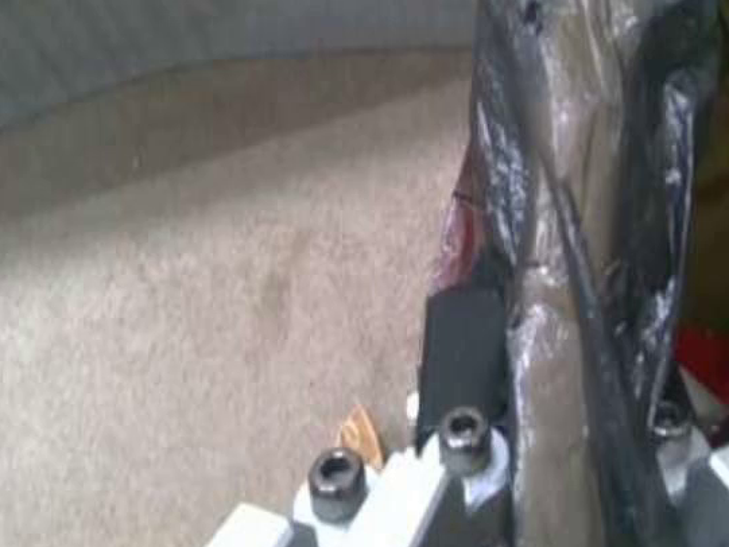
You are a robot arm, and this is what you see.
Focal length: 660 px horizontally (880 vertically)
[request] What distance is the point at (216, 235) from the camera at? Round it.
[reply] I'd estimate 66 cm.
[request] So how far away from us is the point at (307, 158) in this picture? Round it.
[reply] The point at (307, 158) sits about 68 cm away.
[request] Work out how far the point at (41, 243) is from the camera's viewpoint. Round it.
[reply] Its depth is about 70 cm.
[request] Tell me how far into the scene the point at (6, 511) sits, measured from the camera. Round it.
[reply] Close to 62 cm.
[request] Work out how far the point at (28, 477) is from the camera's viewpoint. Round it.
[reply] It's roughly 63 cm from the lens.
[request] At what distance from the camera does the point at (174, 318) appear? Round it.
[reply] Roughly 64 cm from the viewpoint.
[request] What distance separates the point at (452, 31) from the camera? Round it.
[reply] That's 66 cm.
